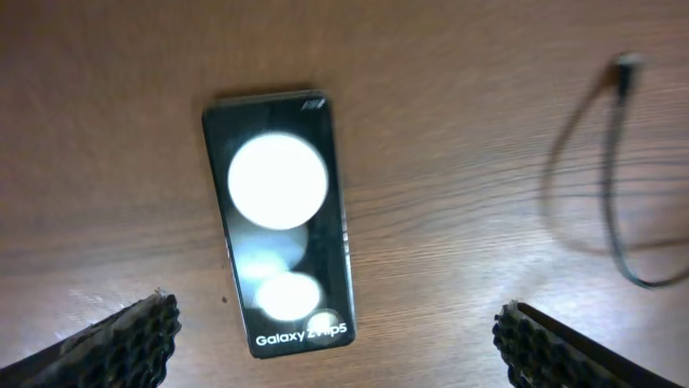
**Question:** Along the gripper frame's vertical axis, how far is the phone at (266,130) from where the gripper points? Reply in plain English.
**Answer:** About 16 mm up.

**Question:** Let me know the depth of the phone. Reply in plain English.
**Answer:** 202 mm, roughly.

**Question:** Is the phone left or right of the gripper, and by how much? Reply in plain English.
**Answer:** Probably 45 mm left.

